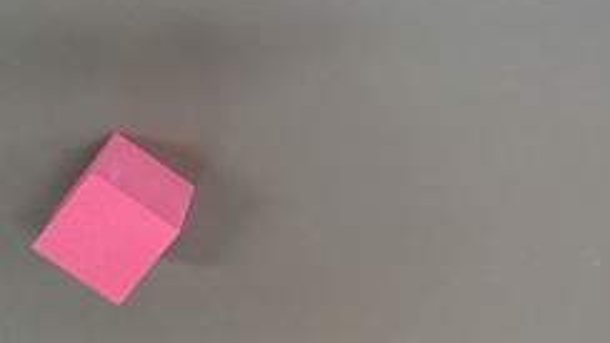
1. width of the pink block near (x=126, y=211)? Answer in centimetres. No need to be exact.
6
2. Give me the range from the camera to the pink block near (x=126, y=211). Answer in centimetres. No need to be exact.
54
